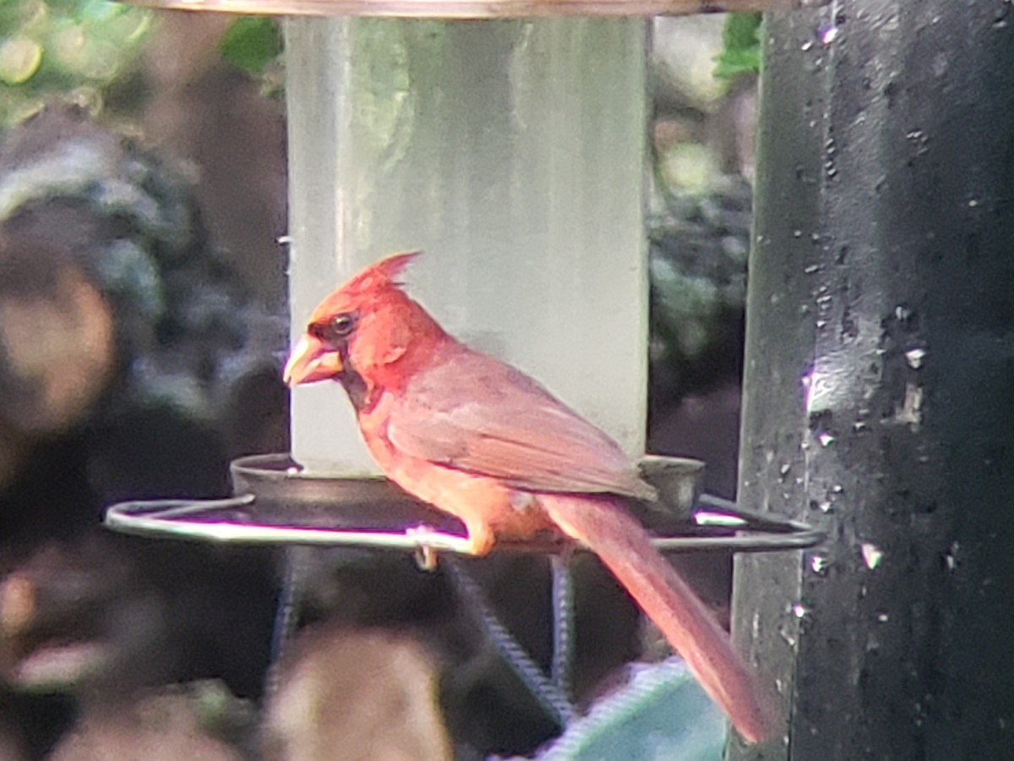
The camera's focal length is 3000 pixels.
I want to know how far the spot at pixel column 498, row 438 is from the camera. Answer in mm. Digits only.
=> 992
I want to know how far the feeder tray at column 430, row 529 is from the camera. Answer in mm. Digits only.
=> 1026
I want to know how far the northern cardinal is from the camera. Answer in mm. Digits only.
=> 989
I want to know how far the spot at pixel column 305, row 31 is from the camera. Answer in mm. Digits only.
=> 1084
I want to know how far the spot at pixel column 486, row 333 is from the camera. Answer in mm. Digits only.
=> 1069
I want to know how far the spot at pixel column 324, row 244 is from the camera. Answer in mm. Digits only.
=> 1088
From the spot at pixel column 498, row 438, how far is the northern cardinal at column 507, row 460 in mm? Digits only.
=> 8
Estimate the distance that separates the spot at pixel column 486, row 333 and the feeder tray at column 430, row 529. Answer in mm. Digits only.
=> 82
